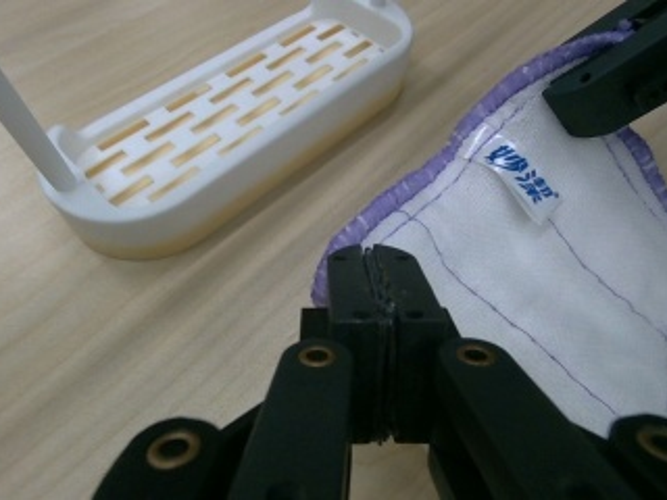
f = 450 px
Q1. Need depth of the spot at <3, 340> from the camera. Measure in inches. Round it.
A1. 6 inches.

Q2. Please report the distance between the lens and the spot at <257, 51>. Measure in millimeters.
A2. 208 millimeters.

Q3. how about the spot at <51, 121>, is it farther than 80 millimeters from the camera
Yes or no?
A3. Yes.

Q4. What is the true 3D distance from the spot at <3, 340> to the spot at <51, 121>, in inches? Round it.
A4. 4 inches.

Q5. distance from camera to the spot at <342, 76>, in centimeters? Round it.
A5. 20 centimeters.

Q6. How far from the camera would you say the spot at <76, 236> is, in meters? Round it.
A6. 0.17 meters.

